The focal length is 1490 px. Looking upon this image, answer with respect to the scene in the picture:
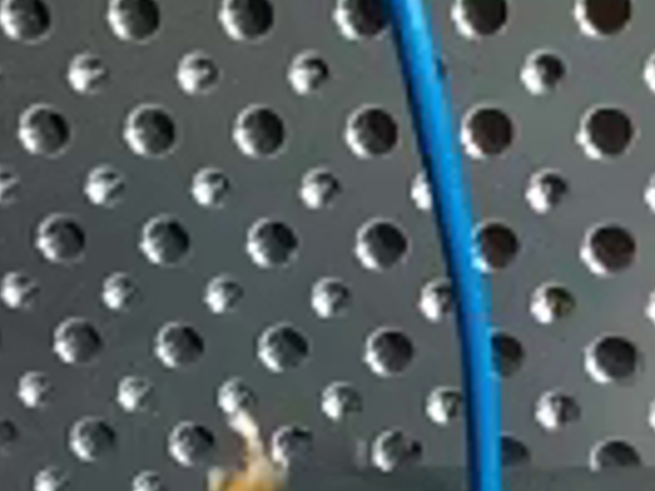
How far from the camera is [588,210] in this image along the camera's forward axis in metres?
0.25

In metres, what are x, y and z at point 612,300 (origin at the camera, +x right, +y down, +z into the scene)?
(0.048, 0.009, 0.250)

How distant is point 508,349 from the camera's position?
0.26 meters

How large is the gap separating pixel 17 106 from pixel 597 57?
10.3 centimetres

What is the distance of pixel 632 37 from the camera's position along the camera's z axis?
236 millimetres

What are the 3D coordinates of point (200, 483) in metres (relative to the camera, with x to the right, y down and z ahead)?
(-0.024, 0.045, 0.287)

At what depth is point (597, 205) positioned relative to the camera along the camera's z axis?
0.807 ft

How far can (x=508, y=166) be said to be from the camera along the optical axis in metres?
0.25

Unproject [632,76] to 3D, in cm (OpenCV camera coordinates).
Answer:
(4.9, -2.7, 23.8)

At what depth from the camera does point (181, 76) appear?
0.26 meters

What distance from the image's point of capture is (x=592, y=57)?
0.783 ft

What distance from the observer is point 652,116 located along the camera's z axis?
0.24 m

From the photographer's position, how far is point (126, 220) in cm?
27.4
